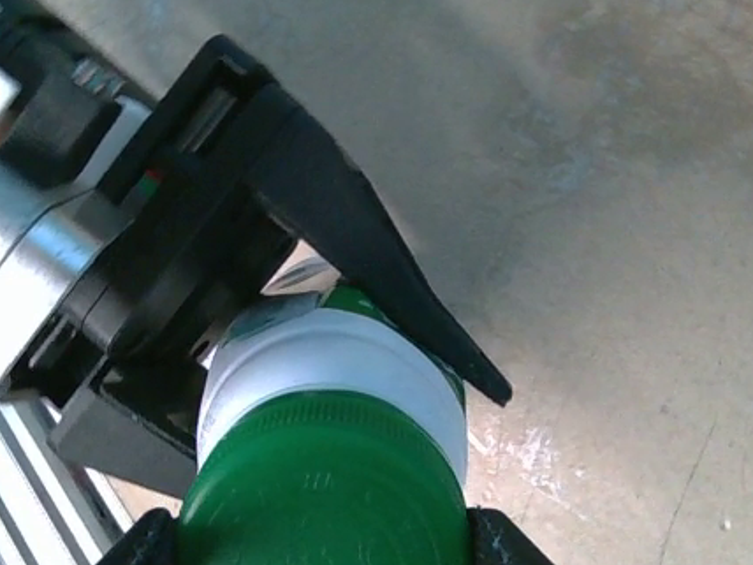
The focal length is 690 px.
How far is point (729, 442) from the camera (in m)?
0.242
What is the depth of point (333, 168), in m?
0.147
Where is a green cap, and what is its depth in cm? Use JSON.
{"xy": [324, 542], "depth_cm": 9.0}
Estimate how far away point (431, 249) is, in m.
0.288
